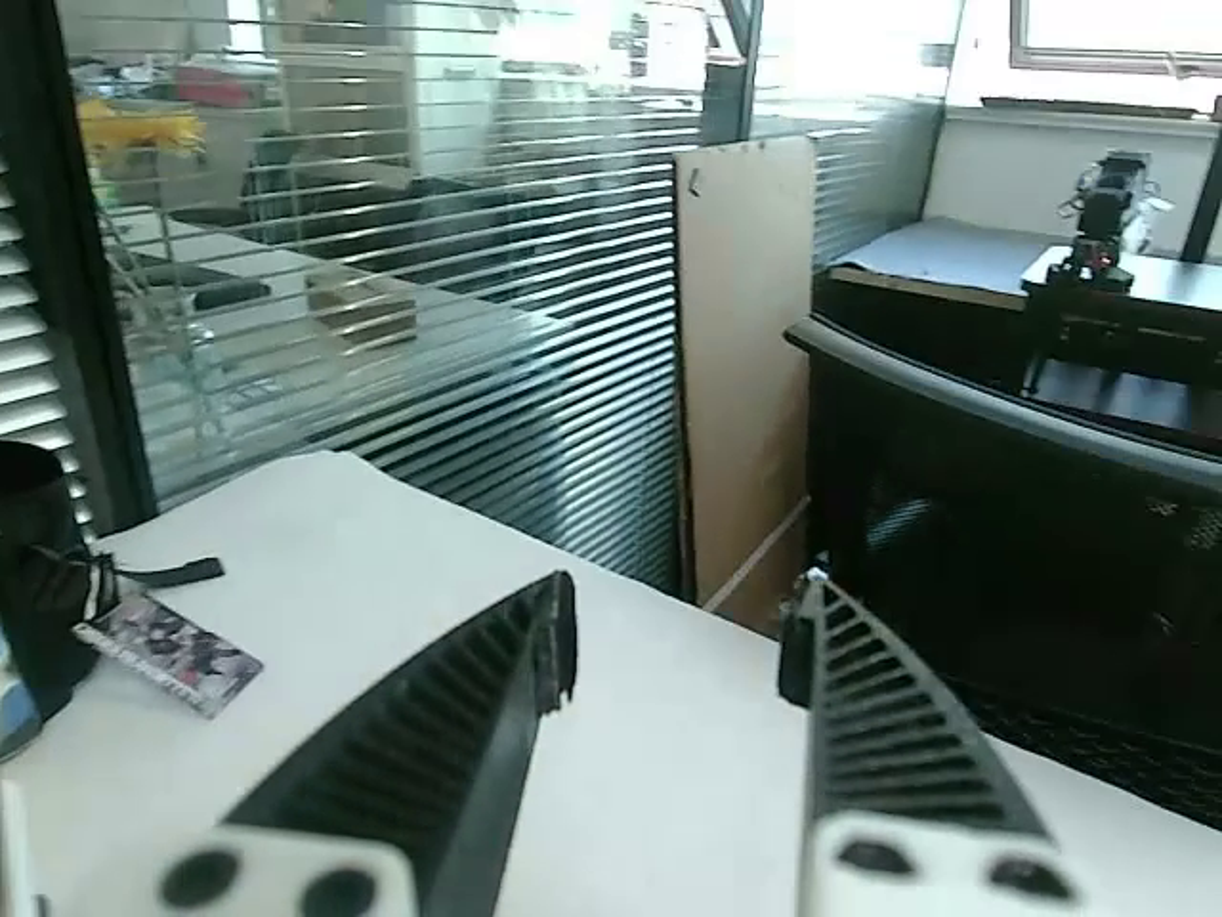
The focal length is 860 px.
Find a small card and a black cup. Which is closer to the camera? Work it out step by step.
Small card: pixel (170, 654), depth ≈ 52.9 cm
Black cup: pixel (29, 593), depth ≈ 48.0 cm
Comparison: 48.0 < 52.9
Closer to the camera: black cup
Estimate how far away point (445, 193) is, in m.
0.878
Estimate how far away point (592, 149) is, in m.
1.010
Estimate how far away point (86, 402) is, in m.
0.654
